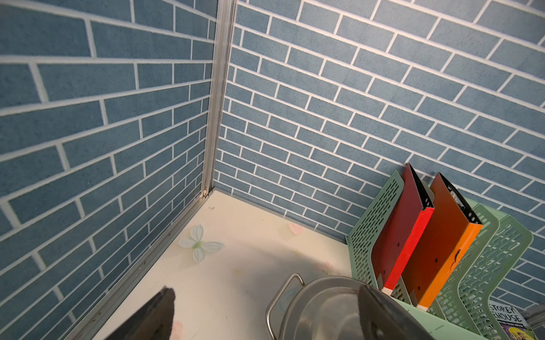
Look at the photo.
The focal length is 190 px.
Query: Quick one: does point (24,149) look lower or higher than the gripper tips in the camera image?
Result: Higher.
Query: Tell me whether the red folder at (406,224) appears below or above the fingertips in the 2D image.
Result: Above.
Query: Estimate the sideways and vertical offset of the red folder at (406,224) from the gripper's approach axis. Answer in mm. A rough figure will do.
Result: Right by 295 mm, then down by 168 mm.
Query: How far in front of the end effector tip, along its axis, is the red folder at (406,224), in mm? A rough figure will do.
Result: 258 mm.
